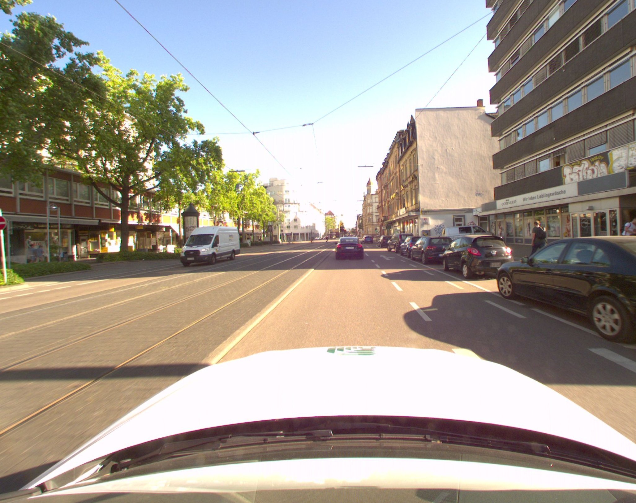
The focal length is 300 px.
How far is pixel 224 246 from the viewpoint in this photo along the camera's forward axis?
75.4 feet

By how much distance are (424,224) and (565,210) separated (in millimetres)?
15342

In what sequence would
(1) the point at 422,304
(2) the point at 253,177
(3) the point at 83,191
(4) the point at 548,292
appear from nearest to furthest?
(4) the point at 548,292
(1) the point at 422,304
(3) the point at 83,191
(2) the point at 253,177

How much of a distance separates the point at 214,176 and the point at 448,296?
47.0 metres

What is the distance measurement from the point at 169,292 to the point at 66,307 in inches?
91.1

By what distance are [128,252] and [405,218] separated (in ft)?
107

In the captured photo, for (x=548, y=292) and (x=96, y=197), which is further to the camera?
(x=96, y=197)

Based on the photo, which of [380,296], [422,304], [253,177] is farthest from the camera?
[253,177]

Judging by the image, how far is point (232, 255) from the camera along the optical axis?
82.0 feet

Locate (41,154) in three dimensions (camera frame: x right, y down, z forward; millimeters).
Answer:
(-16306, -5753, 19340)

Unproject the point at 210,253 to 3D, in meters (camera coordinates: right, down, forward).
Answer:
(-7.03, 0.07, 20.91)

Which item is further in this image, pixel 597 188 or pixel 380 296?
pixel 597 188

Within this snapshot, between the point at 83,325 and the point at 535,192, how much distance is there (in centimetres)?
2406

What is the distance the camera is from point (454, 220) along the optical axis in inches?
1295

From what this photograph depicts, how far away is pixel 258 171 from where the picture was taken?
5801 centimetres

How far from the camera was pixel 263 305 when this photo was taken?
23.5 ft

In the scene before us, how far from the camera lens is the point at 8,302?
10.7 m

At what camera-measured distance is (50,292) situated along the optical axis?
12414 mm

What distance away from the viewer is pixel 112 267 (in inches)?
872

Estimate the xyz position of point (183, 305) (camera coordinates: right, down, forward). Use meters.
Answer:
(-3.27, 1.30, 7.90)

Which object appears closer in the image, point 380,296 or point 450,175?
point 380,296

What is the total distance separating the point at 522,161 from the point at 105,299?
27.0 metres

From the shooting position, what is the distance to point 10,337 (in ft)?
19.9
